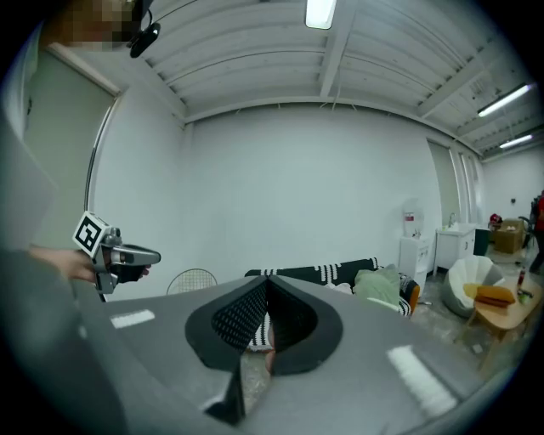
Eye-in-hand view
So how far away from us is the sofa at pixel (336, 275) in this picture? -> Approximately 1425 mm.
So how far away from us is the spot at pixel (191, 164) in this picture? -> Approximately 1693 mm.
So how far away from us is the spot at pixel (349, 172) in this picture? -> Approximately 1513 mm.
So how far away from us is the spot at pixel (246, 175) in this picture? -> Approximately 1624 mm.
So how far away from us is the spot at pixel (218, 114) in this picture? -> Approximately 1689 mm.
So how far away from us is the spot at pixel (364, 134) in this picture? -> Approximately 1490 mm.
